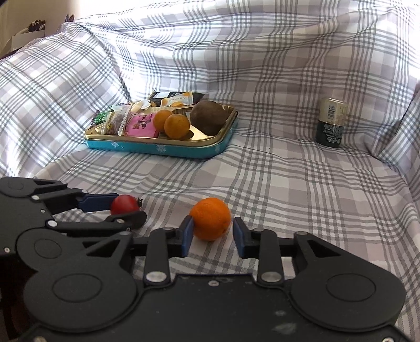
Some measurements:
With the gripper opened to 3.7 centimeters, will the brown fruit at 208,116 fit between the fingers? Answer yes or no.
no
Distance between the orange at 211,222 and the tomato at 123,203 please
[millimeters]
~106 millimeters
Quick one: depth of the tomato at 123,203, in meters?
Roughly 0.187 meters.
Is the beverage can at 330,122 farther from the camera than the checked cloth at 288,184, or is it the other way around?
The beverage can sits farther back.
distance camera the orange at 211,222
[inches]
I'd estimate 5.4 inches.
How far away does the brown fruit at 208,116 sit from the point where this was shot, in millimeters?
309 millimeters.
